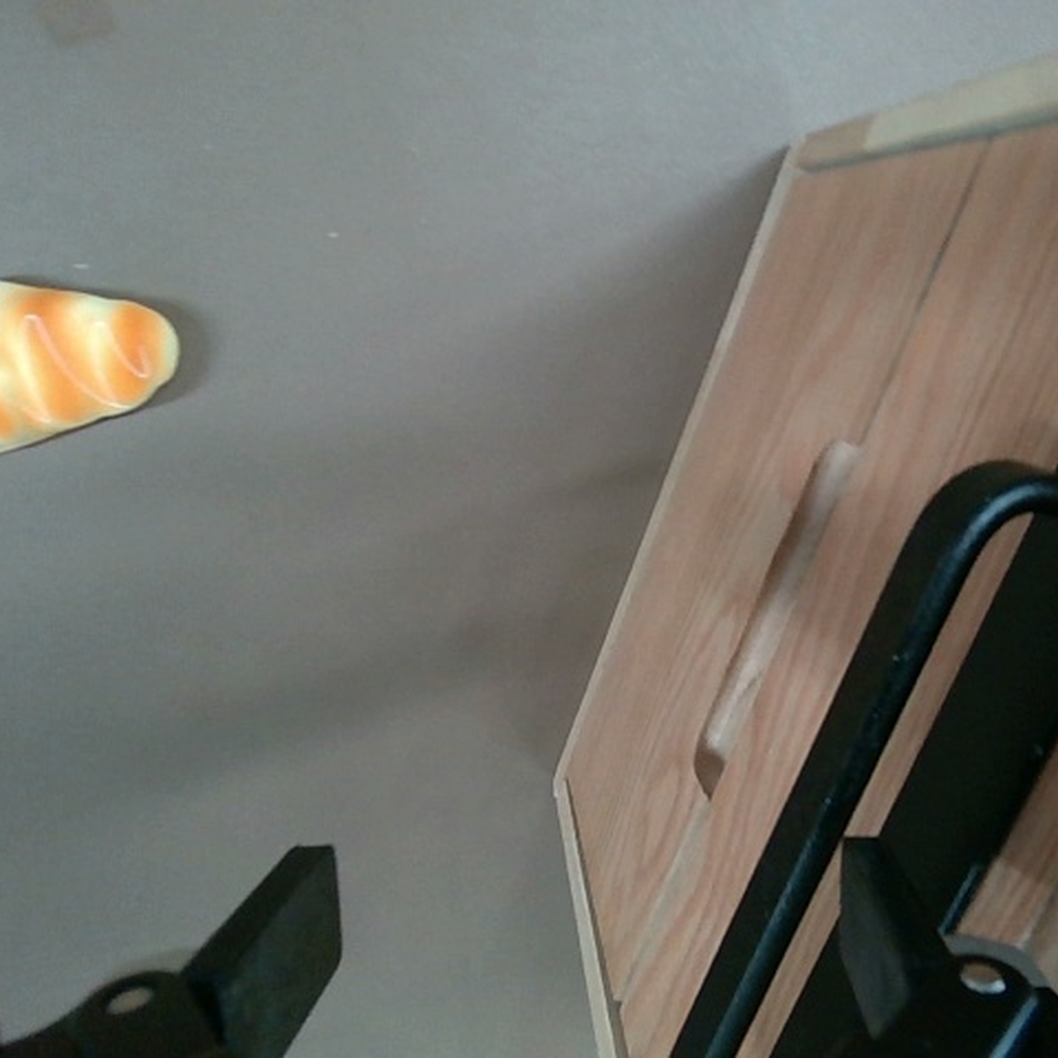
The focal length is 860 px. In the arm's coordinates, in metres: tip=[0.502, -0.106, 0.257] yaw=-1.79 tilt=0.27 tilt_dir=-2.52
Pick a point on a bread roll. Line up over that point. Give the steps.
Bread roll: at (36, 366)
Where the gripper would land: (508, 477)
Gap right in the picture ≈ -0.170 m
Gap up in the picture ≈ 0.061 m
Picture right, in the arm's axes = (cos(yaw), sin(yaw)) = (cos(-1.79), sin(-1.79)) = (-0.217, -0.976)
Picture up, in the arm's axes = (-sin(yaw), cos(yaw)) = (0.976, -0.217)
Move = gap right × picture right + gap up × picture up = -0.170 × (-0.217, -0.976) + 0.061 × (0.976, -0.217) = (0.096, 0.153) m
New position = tip + move = (0.502, -0.106) + (0.096, 0.153) = (0.598, 0.047) m
Length of the move = √(0.096² + 0.153²) = 0.181 m
Lined up before moving (within 0.02 m)? 0.181 ≥ 0.02, so no
